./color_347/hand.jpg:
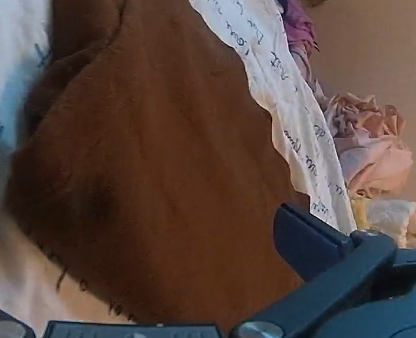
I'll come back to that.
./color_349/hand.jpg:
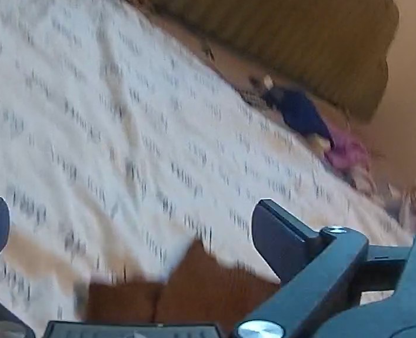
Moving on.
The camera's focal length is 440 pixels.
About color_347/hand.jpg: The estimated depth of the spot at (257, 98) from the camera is 47.7 cm.
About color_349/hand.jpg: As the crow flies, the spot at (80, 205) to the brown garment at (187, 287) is 10.9 cm.
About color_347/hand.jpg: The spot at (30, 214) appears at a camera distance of 15.3 cm.
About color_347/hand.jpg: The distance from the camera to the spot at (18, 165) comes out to 14.9 cm.
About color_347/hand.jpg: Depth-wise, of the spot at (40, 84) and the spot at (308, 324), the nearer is the spot at (308, 324).
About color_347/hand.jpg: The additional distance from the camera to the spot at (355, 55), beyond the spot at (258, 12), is 160.2 cm.
